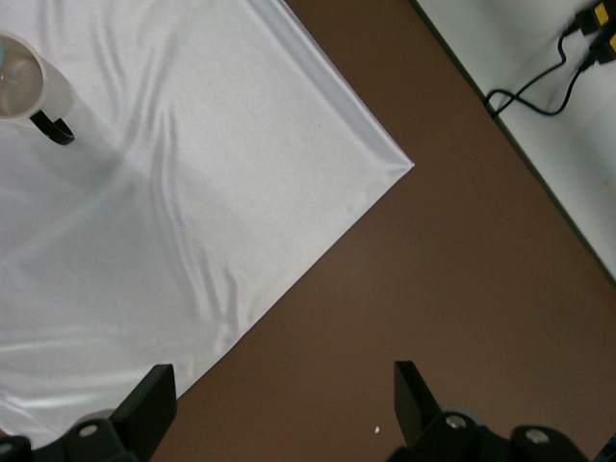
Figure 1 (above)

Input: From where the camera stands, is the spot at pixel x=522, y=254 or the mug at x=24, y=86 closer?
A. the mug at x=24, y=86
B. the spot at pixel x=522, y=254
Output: A.
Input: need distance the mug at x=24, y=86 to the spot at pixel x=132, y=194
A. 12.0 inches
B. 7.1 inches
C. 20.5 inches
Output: B.
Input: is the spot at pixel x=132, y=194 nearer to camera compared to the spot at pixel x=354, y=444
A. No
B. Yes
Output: B.
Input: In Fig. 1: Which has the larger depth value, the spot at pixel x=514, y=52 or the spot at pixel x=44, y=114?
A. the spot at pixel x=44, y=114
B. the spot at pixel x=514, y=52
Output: B.
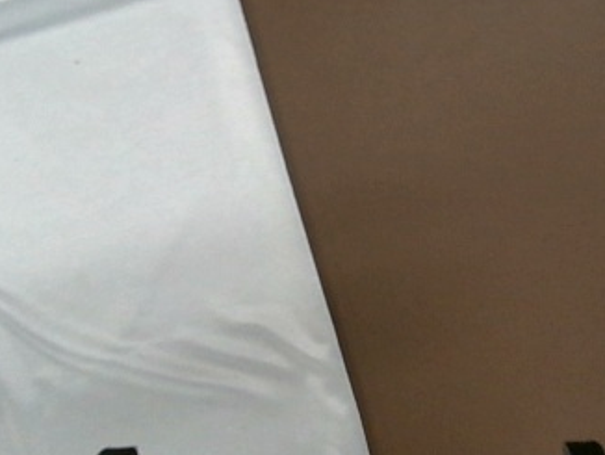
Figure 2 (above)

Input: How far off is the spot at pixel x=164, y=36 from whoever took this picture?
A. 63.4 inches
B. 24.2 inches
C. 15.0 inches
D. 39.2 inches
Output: B.
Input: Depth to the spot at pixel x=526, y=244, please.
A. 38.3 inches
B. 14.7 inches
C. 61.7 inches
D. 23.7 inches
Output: D.
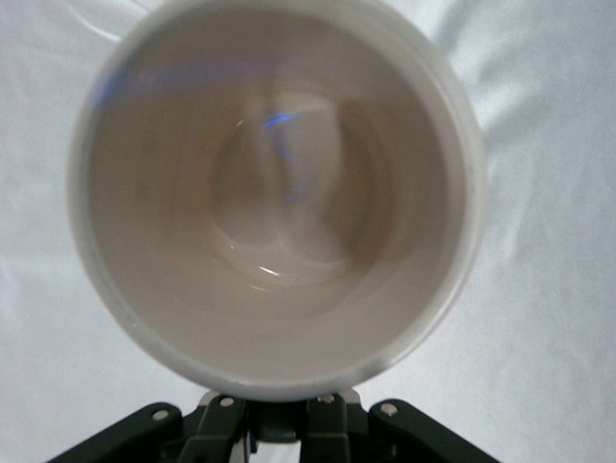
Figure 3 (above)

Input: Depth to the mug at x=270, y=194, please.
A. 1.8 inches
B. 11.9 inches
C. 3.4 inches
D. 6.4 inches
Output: D.
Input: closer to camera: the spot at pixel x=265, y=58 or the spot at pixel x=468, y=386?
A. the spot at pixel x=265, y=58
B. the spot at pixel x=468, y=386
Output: A.
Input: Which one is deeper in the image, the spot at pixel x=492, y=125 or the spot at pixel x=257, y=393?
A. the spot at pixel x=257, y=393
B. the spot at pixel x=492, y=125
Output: B.
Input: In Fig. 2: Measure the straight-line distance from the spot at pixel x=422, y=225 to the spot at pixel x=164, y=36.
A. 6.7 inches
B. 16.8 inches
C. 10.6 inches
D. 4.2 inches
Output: C.
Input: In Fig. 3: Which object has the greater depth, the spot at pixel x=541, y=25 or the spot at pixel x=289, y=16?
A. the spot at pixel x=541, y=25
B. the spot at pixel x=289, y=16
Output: A.
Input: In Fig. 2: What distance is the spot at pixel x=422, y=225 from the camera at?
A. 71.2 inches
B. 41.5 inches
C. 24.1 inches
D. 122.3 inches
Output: C.
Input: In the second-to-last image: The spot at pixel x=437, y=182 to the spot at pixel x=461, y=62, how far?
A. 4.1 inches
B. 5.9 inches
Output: A.
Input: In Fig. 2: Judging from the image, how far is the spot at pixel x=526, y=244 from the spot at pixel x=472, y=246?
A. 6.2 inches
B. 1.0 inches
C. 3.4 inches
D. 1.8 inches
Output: D.
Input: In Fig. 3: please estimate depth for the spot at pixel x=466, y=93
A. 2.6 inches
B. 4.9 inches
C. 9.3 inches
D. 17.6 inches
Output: C.
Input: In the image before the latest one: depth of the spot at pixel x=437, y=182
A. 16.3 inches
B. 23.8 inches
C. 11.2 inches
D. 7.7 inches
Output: B.
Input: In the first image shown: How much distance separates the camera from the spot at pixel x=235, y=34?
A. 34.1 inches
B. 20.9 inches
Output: B.
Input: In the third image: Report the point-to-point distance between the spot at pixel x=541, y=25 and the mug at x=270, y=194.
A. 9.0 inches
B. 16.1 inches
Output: A.
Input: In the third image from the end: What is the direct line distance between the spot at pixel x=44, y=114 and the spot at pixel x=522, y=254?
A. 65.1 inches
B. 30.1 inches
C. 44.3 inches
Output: B.
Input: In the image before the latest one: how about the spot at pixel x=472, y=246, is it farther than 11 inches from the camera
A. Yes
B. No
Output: A.
